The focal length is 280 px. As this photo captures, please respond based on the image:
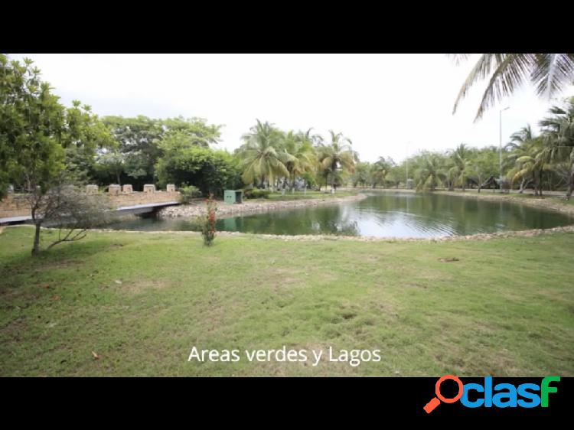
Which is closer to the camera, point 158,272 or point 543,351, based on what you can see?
point 543,351

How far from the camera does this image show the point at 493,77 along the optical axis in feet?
22.5

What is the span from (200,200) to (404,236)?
19.8 m

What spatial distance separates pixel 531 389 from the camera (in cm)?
224

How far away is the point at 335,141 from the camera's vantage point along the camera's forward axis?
124 ft

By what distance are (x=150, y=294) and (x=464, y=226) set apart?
1536cm

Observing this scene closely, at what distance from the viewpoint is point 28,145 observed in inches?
181

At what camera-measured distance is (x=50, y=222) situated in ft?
24.1

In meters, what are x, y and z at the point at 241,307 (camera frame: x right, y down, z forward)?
(-0.67, 1.36, 4.12)

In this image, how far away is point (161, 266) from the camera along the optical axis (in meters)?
6.18

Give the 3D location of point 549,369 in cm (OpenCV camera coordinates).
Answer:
(250, 147, 266)

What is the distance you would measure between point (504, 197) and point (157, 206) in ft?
123

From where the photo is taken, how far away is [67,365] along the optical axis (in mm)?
2820

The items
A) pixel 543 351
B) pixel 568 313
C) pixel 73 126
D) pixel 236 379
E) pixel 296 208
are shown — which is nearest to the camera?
pixel 236 379

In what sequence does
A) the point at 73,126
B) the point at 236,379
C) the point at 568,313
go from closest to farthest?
the point at 236,379 → the point at 568,313 → the point at 73,126

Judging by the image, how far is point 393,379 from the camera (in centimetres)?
242

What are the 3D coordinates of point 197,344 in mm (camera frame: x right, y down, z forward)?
(-1006, 1463, 3152)

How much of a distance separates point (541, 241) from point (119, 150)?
118ft

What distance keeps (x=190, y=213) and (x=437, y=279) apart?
60.0 feet

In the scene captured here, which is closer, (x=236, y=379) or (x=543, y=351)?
(x=236, y=379)

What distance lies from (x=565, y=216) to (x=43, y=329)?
25.5 m

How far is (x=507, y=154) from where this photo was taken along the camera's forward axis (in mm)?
34031

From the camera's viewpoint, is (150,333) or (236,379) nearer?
(236,379)
